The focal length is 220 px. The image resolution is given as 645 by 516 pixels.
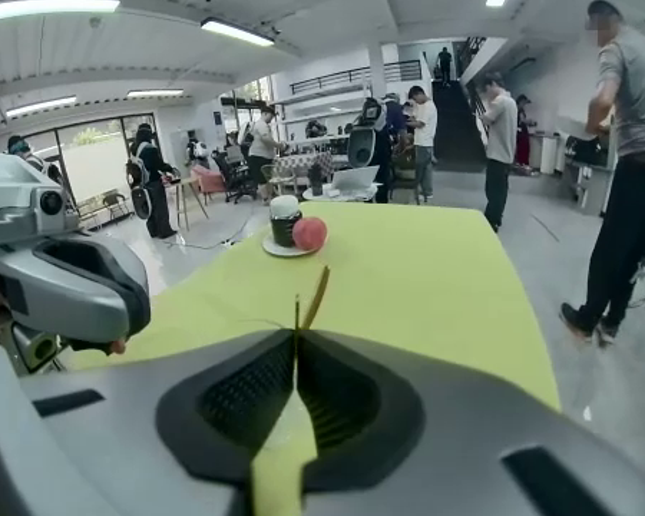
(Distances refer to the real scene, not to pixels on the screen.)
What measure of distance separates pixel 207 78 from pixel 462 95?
198.56 inches

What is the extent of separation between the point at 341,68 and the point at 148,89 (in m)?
3.805

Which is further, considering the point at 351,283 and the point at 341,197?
the point at 341,197

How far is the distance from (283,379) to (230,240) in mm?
2233

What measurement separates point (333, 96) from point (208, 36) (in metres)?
2.024

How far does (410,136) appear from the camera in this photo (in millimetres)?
2358

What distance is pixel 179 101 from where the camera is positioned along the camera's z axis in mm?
2944

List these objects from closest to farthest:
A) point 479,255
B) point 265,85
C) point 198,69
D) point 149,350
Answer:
1. point 149,350
2. point 479,255
3. point 198,69
4. point 265,85

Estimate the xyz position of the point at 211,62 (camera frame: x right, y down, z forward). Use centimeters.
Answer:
(-163.1, -290.5, 216.4)

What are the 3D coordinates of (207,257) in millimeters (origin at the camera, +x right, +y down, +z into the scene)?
(-1069, 18, 1851)

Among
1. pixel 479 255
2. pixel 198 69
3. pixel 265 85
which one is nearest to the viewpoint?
pixel 479 255

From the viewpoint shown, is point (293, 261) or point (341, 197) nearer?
point (293, 261)

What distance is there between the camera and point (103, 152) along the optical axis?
2386 mm

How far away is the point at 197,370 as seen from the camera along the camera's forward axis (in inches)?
2.54

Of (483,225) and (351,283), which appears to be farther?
(483,225)

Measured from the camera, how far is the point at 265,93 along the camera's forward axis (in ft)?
12.023

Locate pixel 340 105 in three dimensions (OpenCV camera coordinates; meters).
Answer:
(0.344, -2.434, 2.954)

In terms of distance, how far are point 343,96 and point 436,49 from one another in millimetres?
3290

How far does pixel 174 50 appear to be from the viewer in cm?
155.3

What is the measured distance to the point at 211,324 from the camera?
305 millimetres

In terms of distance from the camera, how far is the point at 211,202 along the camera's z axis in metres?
3.376

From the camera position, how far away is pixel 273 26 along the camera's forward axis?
5.314ft

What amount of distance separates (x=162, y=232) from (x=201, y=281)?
262.1 centimetres
